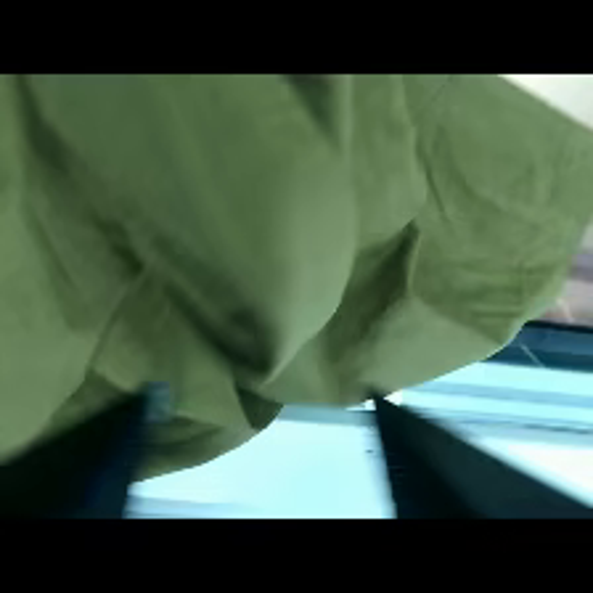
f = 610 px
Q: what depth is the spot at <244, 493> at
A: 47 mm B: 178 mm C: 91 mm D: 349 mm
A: D
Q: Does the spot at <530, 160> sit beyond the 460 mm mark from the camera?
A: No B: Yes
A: A
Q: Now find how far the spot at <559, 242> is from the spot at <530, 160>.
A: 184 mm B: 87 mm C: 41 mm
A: C
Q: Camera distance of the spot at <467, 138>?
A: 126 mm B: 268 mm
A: B
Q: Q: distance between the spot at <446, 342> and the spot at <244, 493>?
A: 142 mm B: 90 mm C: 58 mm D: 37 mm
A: A
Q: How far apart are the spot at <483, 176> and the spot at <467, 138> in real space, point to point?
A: 18 mm
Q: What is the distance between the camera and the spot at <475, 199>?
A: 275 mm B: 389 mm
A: A
